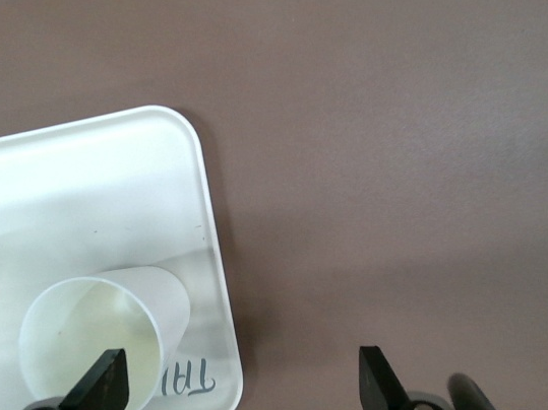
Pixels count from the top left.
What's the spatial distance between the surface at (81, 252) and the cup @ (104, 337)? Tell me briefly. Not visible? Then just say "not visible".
Around 6.4 cm, point to point.
